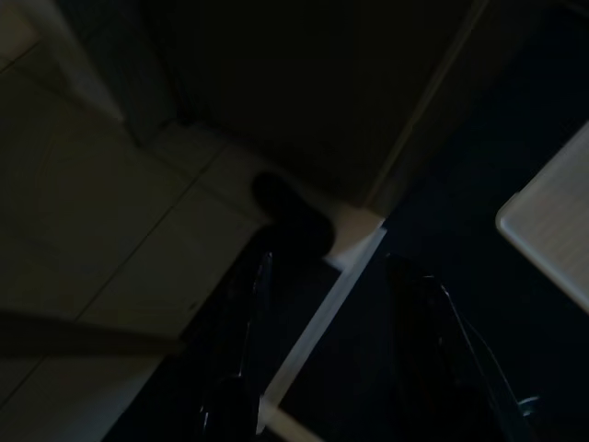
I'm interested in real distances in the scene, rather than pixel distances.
the spot at pixel [460, 71] to the spot at pixel [134, 166] dist ... 0.684 meters.
proximity winner the spot at pixel [102, 160] vs the spot at pixel [460, 71] ... The spot at pixel [460, 71].
depth reading for the spot at pixel [159, 126] ... 0.854 meters.
the spot at pixel [159, 126] / the spot at pixel [182, 161] distance ... 0.102 meters.
measured depth of the spot at pixel [182, 161] ... 0.838 meters.
distance from camera to the spot at pixel [242, 239] ... 0.770 meters.
estimated depth of the spot at pixel [341, 282] ... 0.735 meters.
